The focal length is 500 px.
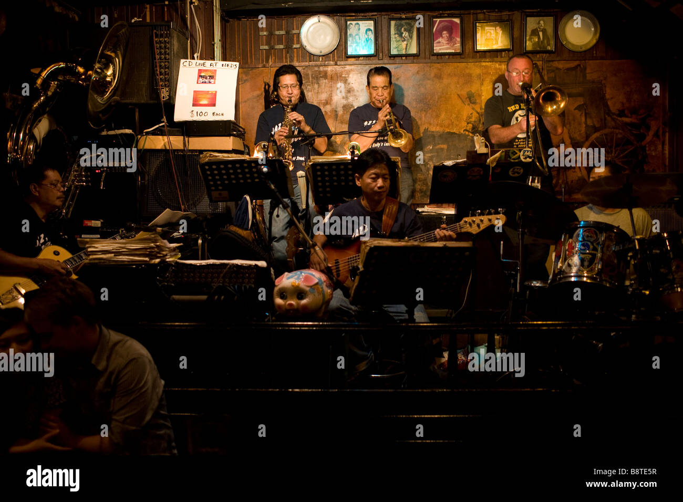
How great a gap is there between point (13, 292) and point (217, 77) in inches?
143

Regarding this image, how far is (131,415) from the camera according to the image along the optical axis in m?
2.46

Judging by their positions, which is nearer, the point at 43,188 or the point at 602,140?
the point at 43,188

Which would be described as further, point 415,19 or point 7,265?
point 415,19

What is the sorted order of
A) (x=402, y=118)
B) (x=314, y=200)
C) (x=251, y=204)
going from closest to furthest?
(x=314, y=200) < (x=251, y=204) < (x=402, y=118)

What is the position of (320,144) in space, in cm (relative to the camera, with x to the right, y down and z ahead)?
(-27, -139, 649)

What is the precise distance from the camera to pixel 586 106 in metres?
7.61

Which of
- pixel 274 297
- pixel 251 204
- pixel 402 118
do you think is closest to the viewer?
pixel 274 297

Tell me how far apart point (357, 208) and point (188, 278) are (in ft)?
5.94

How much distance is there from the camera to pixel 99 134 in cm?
652

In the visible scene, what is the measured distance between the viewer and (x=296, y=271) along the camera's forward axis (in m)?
3.72

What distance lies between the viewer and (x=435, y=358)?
443cm

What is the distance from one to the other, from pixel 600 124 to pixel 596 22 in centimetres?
155

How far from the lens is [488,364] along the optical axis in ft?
13.0

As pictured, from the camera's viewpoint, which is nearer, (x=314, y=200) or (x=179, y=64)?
(x=314, y=200)

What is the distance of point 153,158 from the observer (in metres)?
6.47

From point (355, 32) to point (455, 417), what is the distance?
255 inches

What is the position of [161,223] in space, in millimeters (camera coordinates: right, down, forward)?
(-1780, -272, 4914)

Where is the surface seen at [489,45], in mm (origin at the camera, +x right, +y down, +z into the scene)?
(2288, -3171, 7684)

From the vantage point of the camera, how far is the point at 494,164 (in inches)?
186

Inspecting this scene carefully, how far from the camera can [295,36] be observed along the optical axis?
25.9 feet

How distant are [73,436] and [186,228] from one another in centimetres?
322
